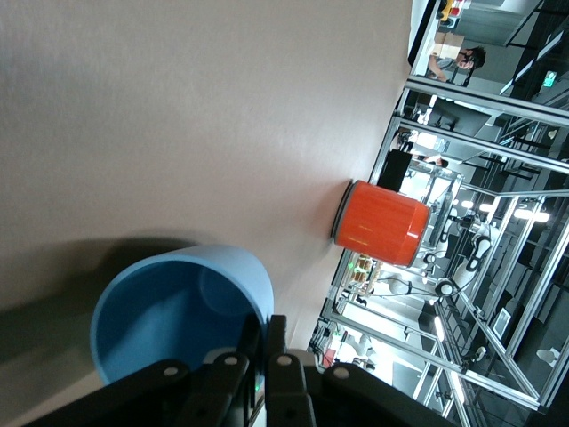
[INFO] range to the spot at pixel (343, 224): 86.1 centimeters
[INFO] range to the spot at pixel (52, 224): 12.7 centimeters
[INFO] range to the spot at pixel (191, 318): 21.6 centimeters
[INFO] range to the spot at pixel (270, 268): 44.4 centimeters
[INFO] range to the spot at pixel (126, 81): 13.5 centimeters
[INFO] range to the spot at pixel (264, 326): 14.5 centimeters
